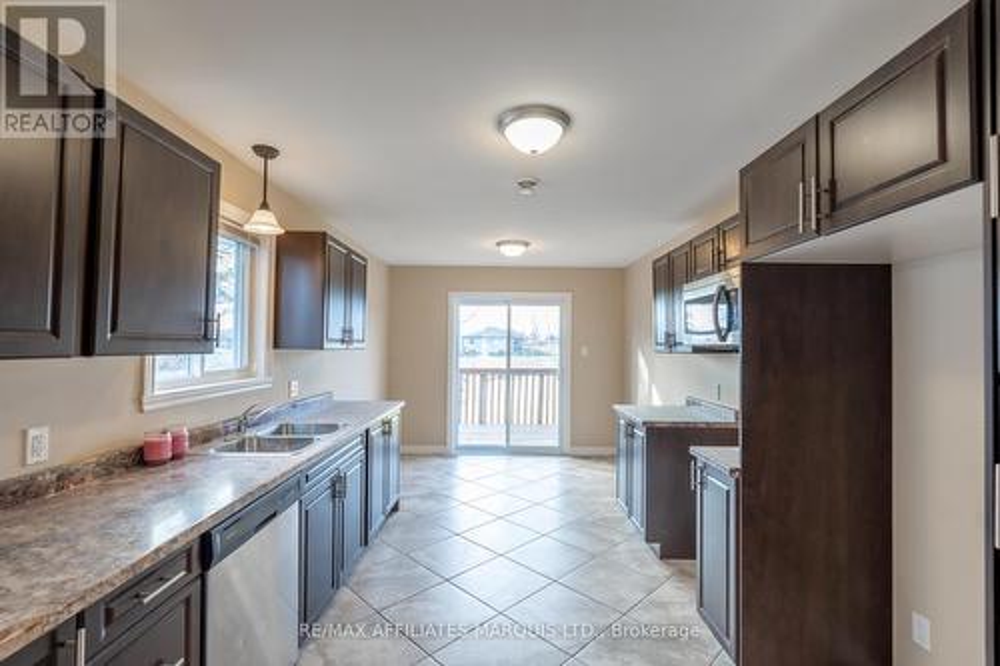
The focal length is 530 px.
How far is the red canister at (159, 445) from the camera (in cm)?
220.3
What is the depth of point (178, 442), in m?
2.346
